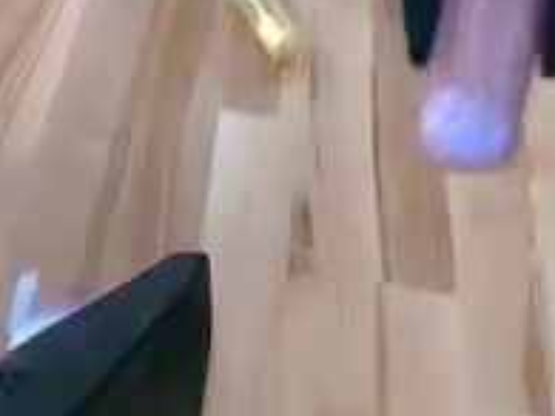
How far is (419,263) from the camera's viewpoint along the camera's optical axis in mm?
476

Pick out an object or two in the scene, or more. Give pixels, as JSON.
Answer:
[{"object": "pink bottle", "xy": [479, 21]}]

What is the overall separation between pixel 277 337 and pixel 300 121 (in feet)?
0.462

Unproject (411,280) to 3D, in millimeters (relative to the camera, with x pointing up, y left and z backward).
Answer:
(-36, -69, -468)

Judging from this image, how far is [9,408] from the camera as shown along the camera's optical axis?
7.1 cm

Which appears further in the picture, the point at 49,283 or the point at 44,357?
the point at 49,283

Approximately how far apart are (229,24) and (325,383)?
24.1 centimetres

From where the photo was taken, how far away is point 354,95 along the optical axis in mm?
543

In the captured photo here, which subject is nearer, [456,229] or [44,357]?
[44,357]

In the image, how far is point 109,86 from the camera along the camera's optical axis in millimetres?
512

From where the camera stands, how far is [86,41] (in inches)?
20.86

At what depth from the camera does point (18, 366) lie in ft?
0.259

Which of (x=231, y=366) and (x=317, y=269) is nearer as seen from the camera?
(x=231, y=366)

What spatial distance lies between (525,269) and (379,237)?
0.081m

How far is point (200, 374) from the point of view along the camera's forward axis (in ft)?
0.338

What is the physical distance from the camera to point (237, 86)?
0.529 m

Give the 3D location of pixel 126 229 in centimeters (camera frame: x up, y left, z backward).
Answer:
(-0.9, 7.2, -45.7)

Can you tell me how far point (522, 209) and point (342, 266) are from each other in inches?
4.64
